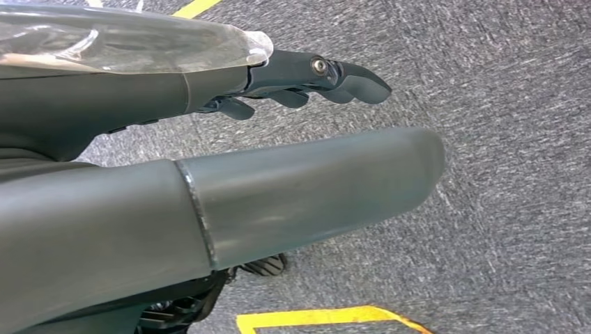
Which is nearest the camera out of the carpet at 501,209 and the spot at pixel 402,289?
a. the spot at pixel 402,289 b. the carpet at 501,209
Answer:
b
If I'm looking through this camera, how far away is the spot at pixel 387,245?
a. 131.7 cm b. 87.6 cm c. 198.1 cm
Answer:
b
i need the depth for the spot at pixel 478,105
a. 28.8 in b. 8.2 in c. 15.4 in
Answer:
a
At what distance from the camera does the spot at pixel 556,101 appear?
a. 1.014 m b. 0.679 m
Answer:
b
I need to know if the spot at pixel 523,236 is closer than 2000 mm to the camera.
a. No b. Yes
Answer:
b
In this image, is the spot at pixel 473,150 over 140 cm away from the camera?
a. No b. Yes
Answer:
a
